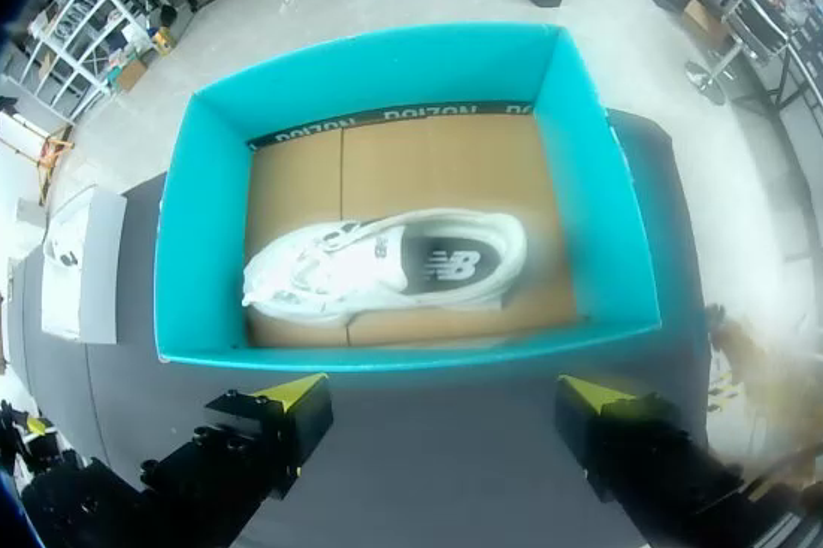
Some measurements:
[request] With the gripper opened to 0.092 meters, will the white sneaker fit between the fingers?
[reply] Yes
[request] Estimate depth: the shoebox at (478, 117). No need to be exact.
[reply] 0.37 meters
